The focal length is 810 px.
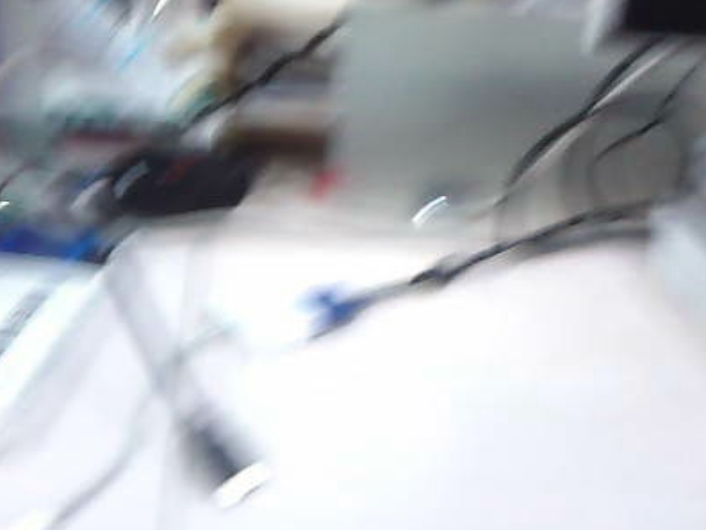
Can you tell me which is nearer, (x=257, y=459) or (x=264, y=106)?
(x=257, y=459)

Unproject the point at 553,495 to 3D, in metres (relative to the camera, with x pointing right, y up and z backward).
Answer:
(0.091, -0.105, -0.370)

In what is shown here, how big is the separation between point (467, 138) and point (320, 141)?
5.30 inches

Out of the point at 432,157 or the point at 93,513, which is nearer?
the point at 93,513

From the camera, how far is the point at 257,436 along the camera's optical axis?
0.385m

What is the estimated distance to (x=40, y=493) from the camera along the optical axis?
13.43 inches

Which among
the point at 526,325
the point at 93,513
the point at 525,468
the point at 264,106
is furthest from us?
the point at 264,106

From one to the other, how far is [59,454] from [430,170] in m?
0.356

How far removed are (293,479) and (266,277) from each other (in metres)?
0.181

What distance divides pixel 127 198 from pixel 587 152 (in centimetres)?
33.2

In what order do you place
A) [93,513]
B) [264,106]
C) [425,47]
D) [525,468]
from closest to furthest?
[93,513], [525,468], [425,47], [264,106]

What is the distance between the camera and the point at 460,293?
52.4cm

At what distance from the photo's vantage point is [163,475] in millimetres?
357

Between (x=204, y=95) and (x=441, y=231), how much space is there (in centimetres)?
22.2

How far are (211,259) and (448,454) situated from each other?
0.730ft

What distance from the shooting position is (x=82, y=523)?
32.8cm

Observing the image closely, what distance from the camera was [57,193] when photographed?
56.3 centimetres

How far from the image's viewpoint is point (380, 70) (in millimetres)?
582

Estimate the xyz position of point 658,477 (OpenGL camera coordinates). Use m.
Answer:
(0.144, -0.100, -0.387)

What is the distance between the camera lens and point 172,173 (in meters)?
0.572

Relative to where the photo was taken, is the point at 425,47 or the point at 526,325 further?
the point at 425,47

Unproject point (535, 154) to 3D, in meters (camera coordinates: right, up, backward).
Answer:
(0.133, 0.080, -0.596)

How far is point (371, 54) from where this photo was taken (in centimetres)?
57.7
